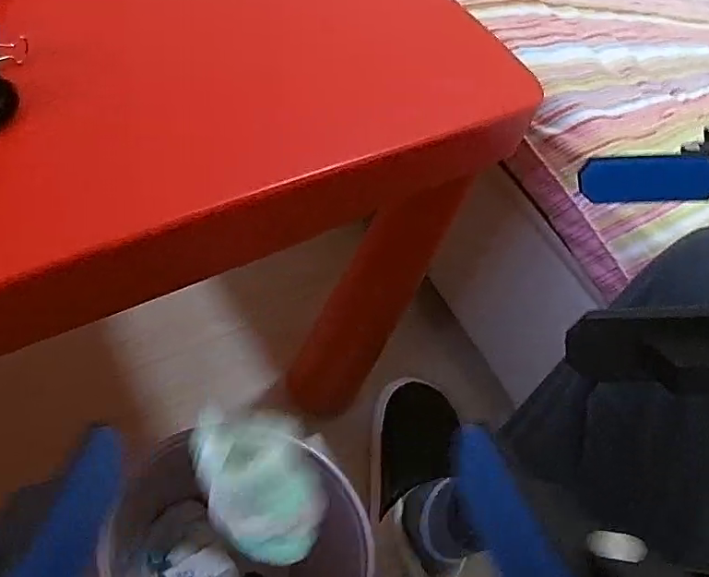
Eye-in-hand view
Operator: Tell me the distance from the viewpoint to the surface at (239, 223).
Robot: 21.8cm
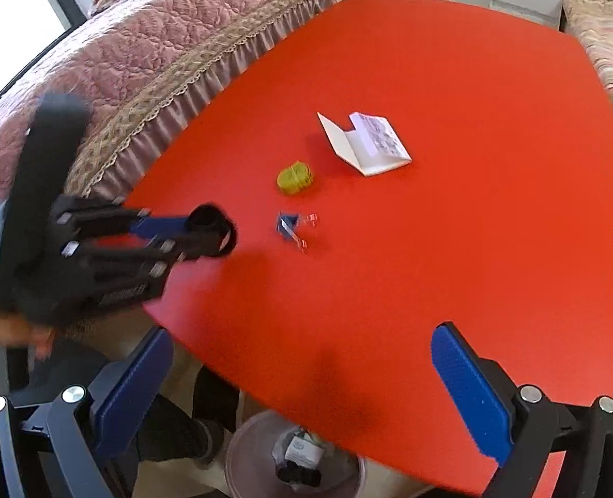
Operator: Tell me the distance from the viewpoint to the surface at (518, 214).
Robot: 21.7cm
